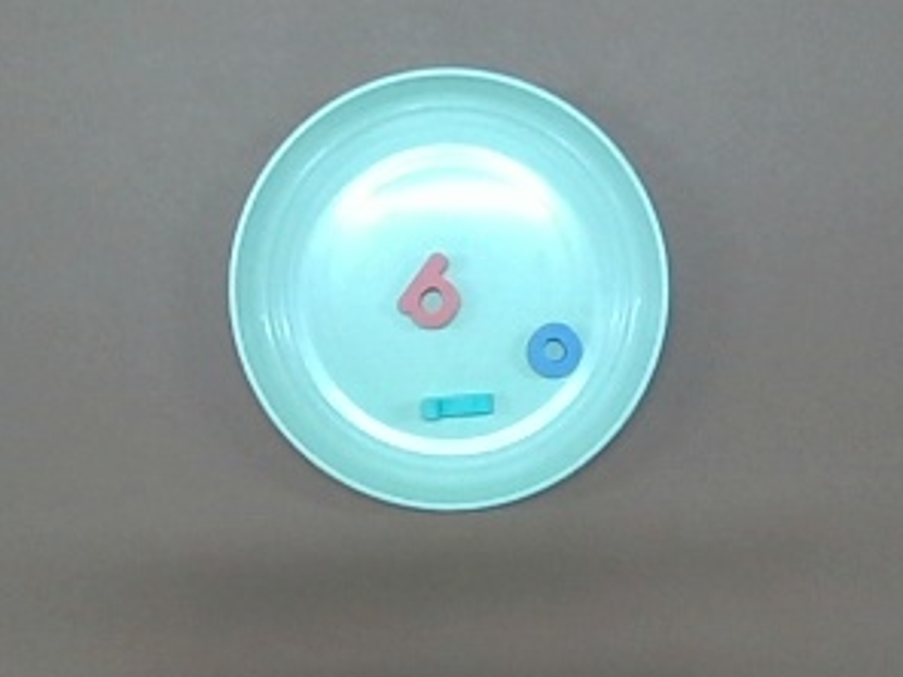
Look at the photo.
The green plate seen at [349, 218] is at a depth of 54.5 cm.
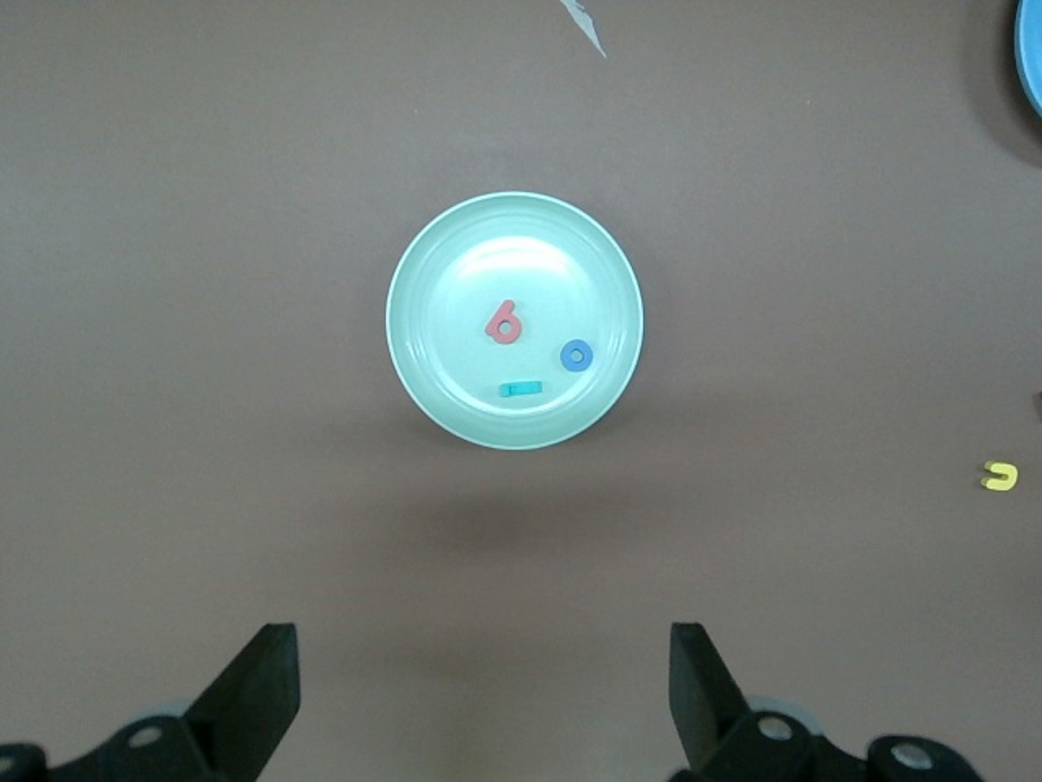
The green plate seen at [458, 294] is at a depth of 49.7 cm.
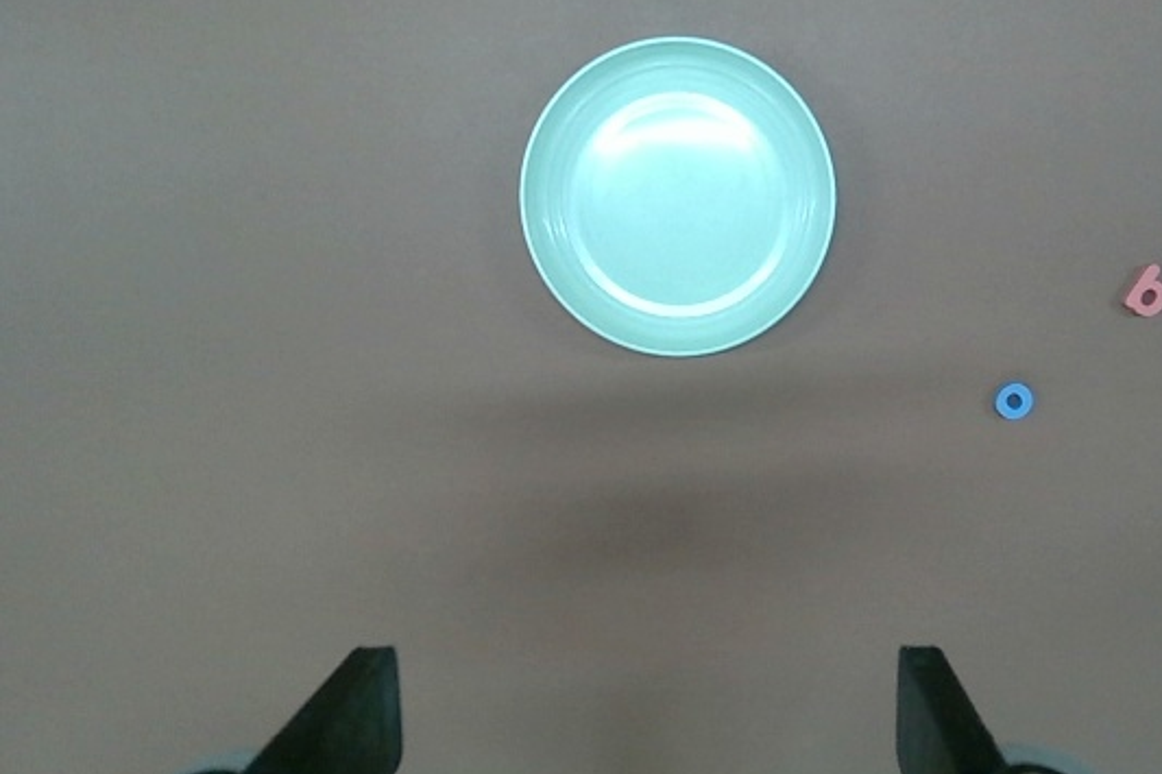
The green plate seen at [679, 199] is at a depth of 54.2 cm.
